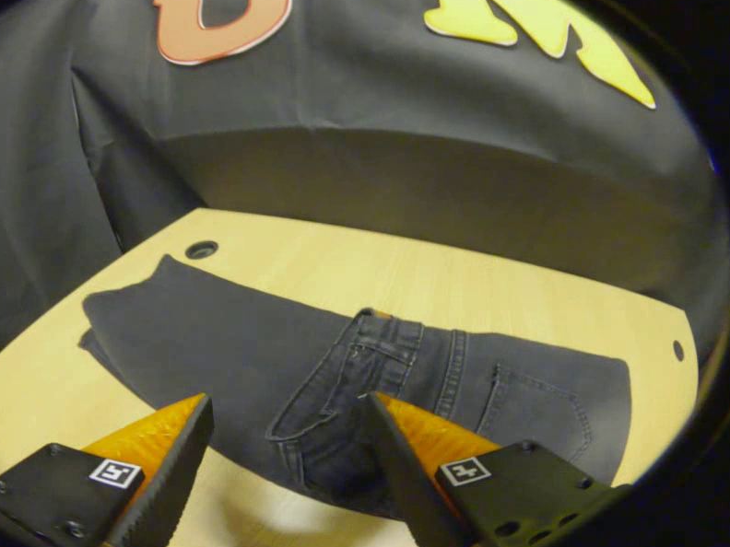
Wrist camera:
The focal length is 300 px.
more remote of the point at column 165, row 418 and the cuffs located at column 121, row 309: The cuffs located at column 121, row 309.
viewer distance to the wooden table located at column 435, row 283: 364 mm.
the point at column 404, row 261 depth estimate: 401 mm.
